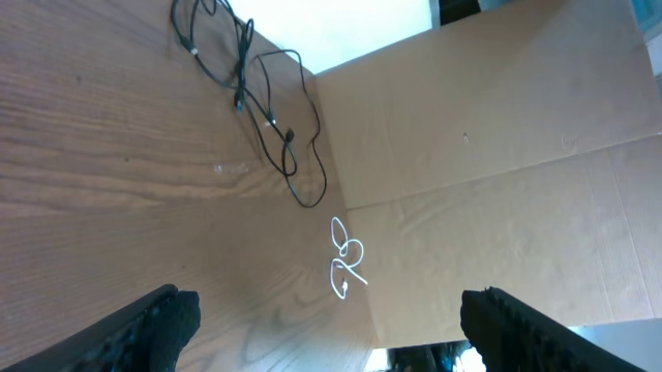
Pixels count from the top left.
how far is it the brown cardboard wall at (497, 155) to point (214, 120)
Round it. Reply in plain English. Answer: Measured in 3D, the distance from the brown cardboard wall at (497, 155) to point (214, 120) is 68 cm.
